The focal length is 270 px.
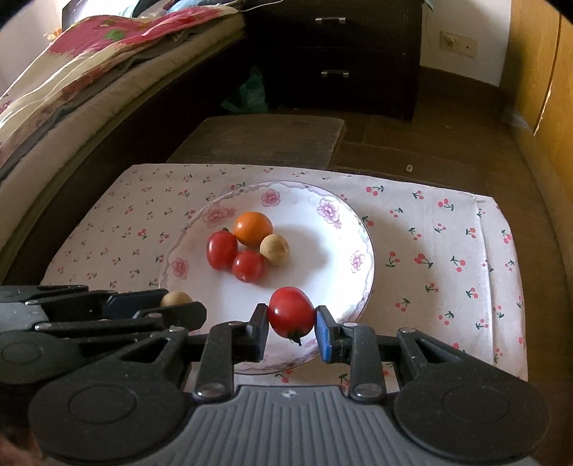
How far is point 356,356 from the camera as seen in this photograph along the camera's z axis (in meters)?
0.072

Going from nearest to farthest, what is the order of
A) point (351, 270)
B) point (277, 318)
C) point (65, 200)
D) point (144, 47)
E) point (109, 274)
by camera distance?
point (277, 318) → point (351, 270) → point (109, 274) → point (65, 200) → point (144, 47)

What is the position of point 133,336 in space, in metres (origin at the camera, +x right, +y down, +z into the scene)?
(-0.069, 0.038, 0.099)

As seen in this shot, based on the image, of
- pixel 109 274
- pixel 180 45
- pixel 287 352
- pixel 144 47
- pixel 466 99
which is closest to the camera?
pixel 287 352

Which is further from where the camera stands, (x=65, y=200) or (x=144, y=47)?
(x=144, y=47)

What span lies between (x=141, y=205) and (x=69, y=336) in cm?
30.0

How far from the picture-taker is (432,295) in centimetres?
20.8

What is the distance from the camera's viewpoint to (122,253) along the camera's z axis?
11.54 inches

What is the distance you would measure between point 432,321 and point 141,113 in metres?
0.598

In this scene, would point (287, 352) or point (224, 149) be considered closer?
point (287, 352)

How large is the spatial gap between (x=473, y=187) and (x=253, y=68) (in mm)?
809

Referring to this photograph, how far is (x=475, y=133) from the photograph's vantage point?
2.485ft

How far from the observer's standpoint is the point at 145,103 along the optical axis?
44.9cm

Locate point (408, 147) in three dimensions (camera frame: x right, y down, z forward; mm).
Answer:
(375, -318, 734)

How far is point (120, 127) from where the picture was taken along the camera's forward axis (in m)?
0.405

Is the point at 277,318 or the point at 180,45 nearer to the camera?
the point at 277,318

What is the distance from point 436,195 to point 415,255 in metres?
0.083

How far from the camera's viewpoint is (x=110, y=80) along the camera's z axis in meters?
0.351

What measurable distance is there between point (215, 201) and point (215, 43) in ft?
2.103

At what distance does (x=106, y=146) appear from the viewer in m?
0.385

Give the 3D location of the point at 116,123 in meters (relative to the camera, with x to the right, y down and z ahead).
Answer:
(-0.339, -0.246, 0.403)

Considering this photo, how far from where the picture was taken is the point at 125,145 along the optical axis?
42.7 cm

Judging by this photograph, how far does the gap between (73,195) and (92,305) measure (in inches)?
13.27
